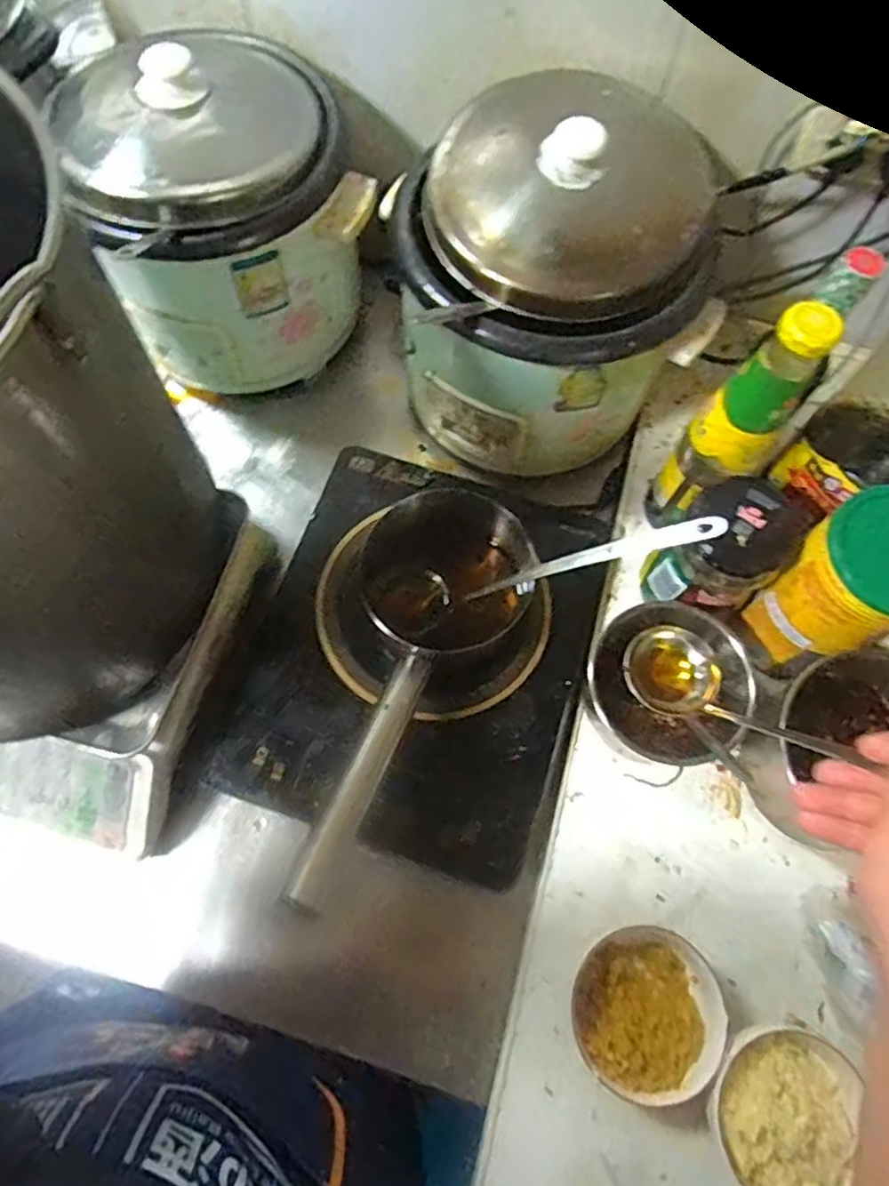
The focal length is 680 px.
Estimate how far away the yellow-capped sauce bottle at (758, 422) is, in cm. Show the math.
Opposite edges: (837, 311), (662, 517)
Actual size: about 21.6 cm
Size in pixels = sqrt((837 - 662)^2 + (517 - 311)^2) = 270 px
Distance = focal length * actual size / size in pixels = 680 * 21.6 / 270 = 54.4 cm
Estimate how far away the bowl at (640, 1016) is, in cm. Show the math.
Opposite edges: (649, 926), (649, 1108)
Actual size: about 13.9 cm
Size in pixels = 1108 - 926 = 182 px
Distance = focal length * actual size / size in pixels = 680 * 13.9 / 182 = 51.9 cm
